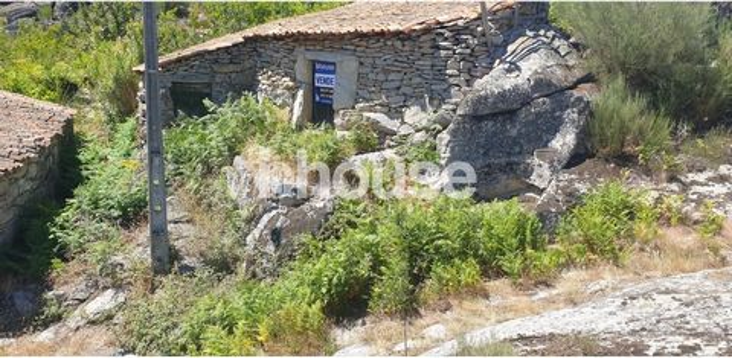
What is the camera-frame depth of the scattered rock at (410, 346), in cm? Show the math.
Edge pixels: (393, 347), (419, 346)
Real span parallel to the image plane ≈ 26.2 cm
Span in pixels = √((419 − 393)² + (347 − 346)²) = 26 px
Focal length ≈ 710 px
Depth = focal length × real span ÷ span in pixels = 710 × 26.2 ÷ 26 = 715.5 cm
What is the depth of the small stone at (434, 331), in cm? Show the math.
Edge pixels: (422, 333), (446, 330)
Real span parallel to the image plane ≈ 25.2 cm
Span in pixels = √((446 − 422)² + (333 − 330)²) = 24 px
Depth = focal length × real span ÷ span in pixels = 710 × 25.2 ÷ 24 = 745.5 cm
